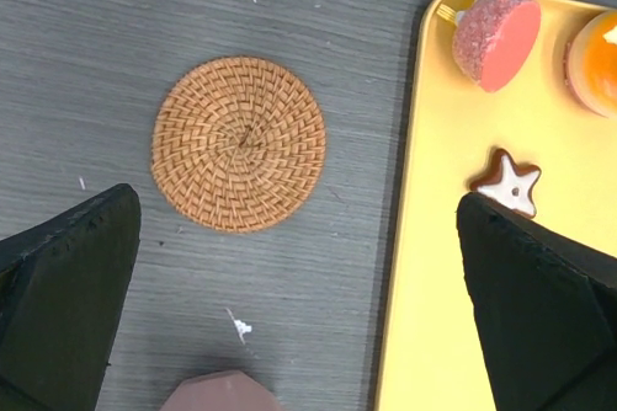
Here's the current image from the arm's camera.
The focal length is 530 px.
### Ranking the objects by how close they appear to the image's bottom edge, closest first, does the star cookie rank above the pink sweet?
yes

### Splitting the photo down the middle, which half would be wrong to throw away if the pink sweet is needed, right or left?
right

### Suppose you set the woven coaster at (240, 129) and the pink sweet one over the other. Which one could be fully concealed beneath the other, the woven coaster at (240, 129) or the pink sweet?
the pink sweet

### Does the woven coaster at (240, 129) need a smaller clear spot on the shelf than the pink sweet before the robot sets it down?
no

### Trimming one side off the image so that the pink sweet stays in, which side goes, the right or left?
left

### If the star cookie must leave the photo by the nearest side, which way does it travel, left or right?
right

